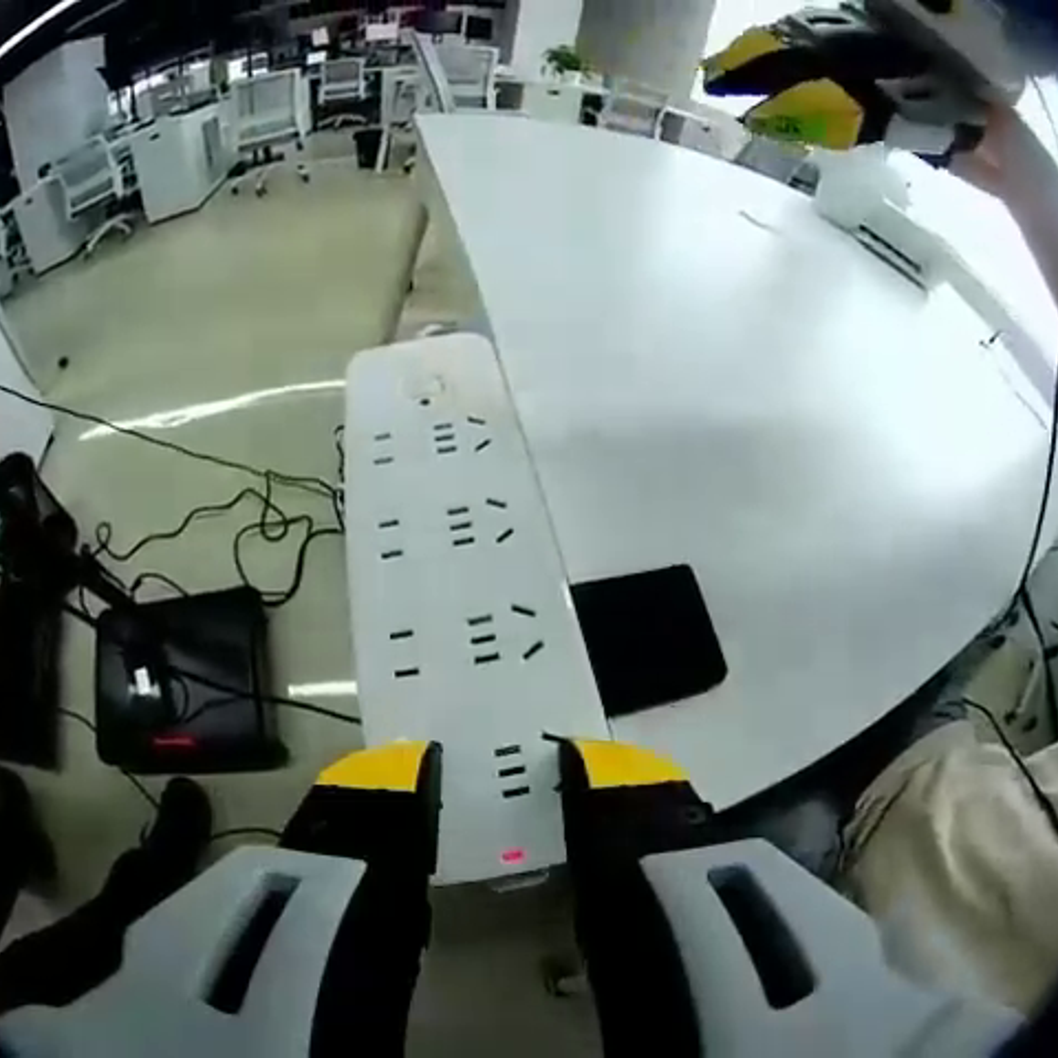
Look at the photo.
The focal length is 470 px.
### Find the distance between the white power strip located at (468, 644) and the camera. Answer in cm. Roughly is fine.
about 14 centimeters

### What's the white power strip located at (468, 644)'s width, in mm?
about 72 millimeters

